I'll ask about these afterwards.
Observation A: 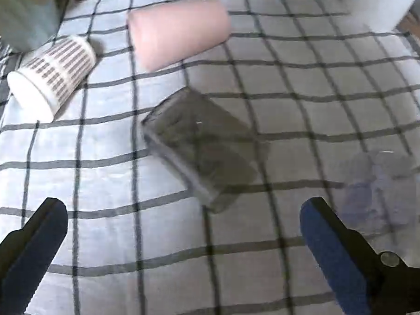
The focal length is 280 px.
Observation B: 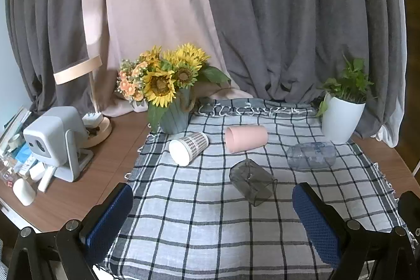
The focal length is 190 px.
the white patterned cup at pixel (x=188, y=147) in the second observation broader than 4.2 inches No
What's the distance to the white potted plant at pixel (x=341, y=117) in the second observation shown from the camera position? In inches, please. 19.2
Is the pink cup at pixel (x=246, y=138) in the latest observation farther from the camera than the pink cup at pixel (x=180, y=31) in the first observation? Yes
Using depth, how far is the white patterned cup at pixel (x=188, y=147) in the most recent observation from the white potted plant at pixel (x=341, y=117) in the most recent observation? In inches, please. 17.9
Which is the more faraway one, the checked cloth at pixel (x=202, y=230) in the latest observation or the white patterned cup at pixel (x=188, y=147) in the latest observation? white patterned cup
